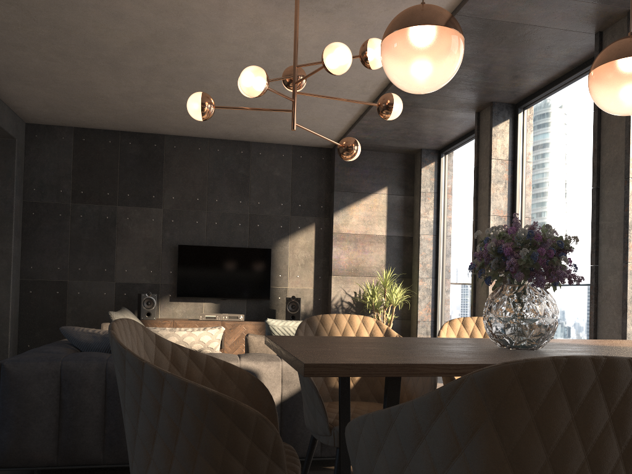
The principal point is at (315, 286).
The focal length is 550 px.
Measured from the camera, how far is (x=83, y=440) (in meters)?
2.55

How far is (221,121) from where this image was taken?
6820 millimetres

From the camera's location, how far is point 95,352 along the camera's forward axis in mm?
2736

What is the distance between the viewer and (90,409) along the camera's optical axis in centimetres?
256

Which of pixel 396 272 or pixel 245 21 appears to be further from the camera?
pixel 396 272

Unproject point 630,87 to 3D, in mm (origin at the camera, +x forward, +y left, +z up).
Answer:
(1638, -945, 598)

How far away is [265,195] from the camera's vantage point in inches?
303

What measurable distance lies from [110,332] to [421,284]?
6572 millimetres

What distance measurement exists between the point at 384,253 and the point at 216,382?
6.29m

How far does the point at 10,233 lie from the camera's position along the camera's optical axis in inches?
266

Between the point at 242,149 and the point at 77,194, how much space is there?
89.5 inches

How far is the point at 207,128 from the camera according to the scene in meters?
7.09

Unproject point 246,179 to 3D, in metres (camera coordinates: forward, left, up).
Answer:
(7.64, 0.97, 1.51)

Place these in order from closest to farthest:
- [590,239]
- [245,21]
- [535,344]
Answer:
[535,344] → [245,21] → [590,239]

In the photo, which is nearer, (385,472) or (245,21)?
(385,472)

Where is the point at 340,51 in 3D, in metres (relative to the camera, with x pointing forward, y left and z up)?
(3.28, -0.15, 1.42)

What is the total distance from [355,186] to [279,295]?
1.89 metres

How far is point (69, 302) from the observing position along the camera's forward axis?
7162 mm

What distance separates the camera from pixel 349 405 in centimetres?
177

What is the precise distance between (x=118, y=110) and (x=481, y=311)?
15.8 ft

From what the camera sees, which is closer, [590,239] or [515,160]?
[590,239]

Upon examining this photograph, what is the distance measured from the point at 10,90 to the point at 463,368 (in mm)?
6396

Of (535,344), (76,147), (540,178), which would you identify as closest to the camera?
(535,344)
